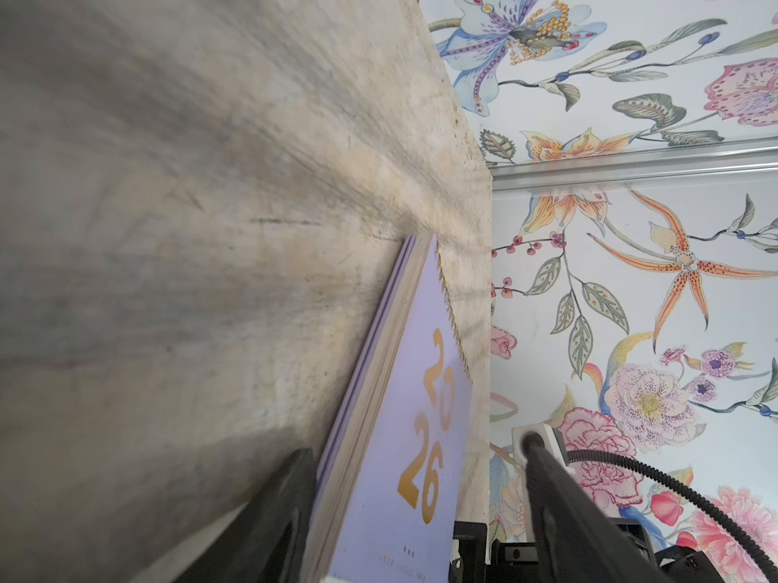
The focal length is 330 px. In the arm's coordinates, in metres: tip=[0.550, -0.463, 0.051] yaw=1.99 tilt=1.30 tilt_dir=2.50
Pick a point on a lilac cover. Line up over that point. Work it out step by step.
Lilac cover: pixel (390, 547)
Spot straight below the gripper: (352, 457)
Offset right in the image: about 0.023 m
Offset up in the image: about -0.041 m
Image right, in the arm's axes = (cos(yaw), sin(yaw)) = (cos(1.99), sin(1.99)) = (-0.407, 0.913)
Image up, in the arm's axes = (-sin(yaw), cos(yaw)) = (-0.913, -0.407)
Move = offset right * image right + offset up * image up = 0.023 * (-0.407, 0.913) + (-0.041) * (-0.913, -0.407) = (0.028, 0.038) m
Target = tip + move = (0.550, -0.463) + (0.028, 0.038) = (0.578, -0.425) m
Distance to move = sqrt(0.028^2 + 0.038^2) = 0.047 m
Lined up to begin with (within 0.02 m)? 0.047 >= 0.02, so no
